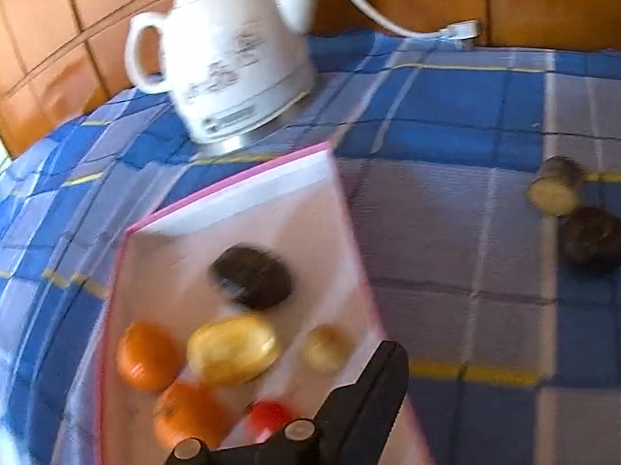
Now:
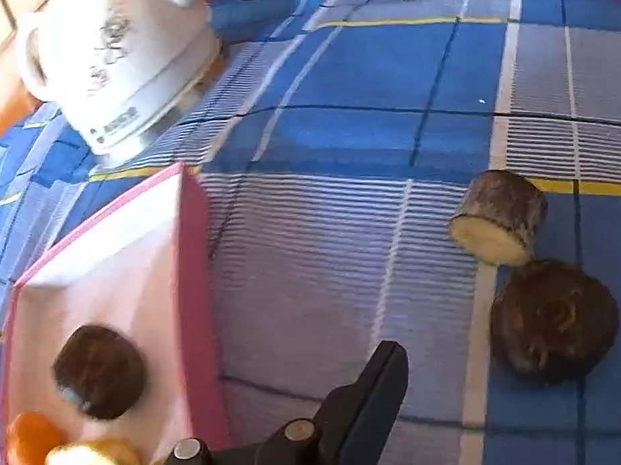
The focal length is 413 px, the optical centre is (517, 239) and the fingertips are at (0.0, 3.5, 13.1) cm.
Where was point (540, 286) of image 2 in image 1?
[588, 216]
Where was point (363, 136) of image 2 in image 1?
[456, 141]
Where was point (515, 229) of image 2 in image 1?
[571, 186]
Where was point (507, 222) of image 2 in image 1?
[567, 182]
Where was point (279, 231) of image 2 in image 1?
[403, 195]
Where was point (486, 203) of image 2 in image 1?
[553, 171]
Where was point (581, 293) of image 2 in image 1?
[612, 221]
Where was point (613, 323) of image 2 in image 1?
out of view
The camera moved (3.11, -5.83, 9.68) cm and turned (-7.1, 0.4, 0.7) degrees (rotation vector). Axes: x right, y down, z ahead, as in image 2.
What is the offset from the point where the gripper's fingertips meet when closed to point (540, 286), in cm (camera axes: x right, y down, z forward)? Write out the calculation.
In image 1: (588, 216)
Lens distortion: small
Corrected for the turn = (588, 216) rotated by (7.1, -0.4, -0.7) degrees = (585, 163)
Parallax in y = 163 − 286 = -123 px
Pixels from centre = 163 − 239 = -76 px
Depth = (focal length × move down − pixels from centre × move ahead) / parallax = (413 × (-5.83) − (-76) × 9.68) / (-123) = (-2407.79 − (-735.68)) / (-123) = -1672.11 / (-123) = 13.6 cm
Right of the camera = (x − centre x) × depth / focal length = (540 − 517) × 13.6 / 413 = 0.8 cm
Down from the camera = (y − centre y) × depth / focal length = (286 − 239) × 13.6 / 413 = 1.5 cm
Offset = (right, down, depth) − fingertips = (0.8, 1.5, 13.6) − (0.0, 3.5, 13.1) = (0.8, -2.0, 0.5) cm
Between the fingers? maybe
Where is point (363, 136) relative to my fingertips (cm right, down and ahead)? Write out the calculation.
In image 1: (456, 141)
Lens distortion: too large to triangulate
Depth ≈ 20.1 cm
Right of the camera ≈ -8.1 cm
Down from the camera ≈ -5.4 cm
Offset = (right, down, depth) − fingertips = (-8.1, -5.4, 20.1) − (0.0, 3.5, 13.1) = (-8.1, -8.9, 7.0) cm
Between the fingers? no
